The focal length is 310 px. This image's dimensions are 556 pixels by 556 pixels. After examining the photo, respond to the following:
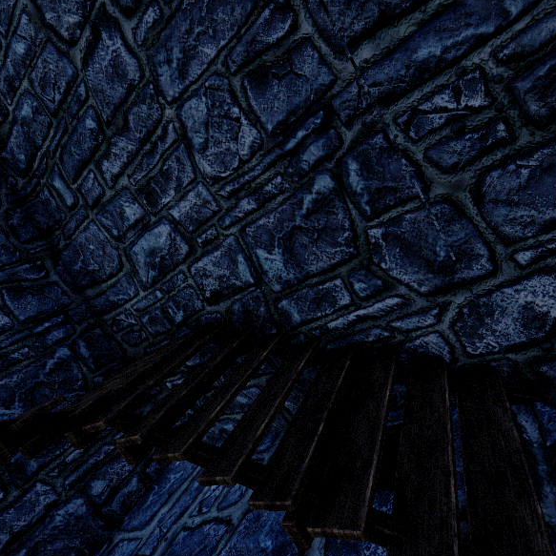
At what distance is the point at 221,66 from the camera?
2733 millimetres

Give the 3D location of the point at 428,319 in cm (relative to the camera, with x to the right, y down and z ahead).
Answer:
(132, 37, 269)

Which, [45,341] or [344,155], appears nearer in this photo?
[344,155]

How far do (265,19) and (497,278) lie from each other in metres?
2.72

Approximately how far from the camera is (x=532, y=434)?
7.13ft

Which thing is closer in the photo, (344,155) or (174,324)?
(344,155)

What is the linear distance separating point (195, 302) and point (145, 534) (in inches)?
108

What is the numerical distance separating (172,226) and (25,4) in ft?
9.39

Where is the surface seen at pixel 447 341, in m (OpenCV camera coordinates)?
(1.49, 0.56, 2.68)

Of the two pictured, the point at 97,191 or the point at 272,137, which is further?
the point at 97,191

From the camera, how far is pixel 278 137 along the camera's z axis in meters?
2.73

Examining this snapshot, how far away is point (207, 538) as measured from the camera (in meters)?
2.89

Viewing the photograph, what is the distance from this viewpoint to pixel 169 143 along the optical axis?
127 inches

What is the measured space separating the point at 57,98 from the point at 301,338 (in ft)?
13.3

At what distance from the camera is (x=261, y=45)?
8.33 feet

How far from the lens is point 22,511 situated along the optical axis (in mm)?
3323

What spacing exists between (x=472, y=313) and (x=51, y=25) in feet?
16.8

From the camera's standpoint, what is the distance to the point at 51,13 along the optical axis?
10.9 feet

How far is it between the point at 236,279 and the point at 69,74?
9.79ft

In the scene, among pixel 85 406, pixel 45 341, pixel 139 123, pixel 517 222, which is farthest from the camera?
pixel 45 341

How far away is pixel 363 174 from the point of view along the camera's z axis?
99.6 inches

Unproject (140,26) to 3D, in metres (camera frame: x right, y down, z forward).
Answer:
(-1.29, -2.37, 2.93)

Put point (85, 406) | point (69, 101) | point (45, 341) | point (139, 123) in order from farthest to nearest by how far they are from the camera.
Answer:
point (45, 341) → point (69, 101) → point (139, 123) → point (85, 406)
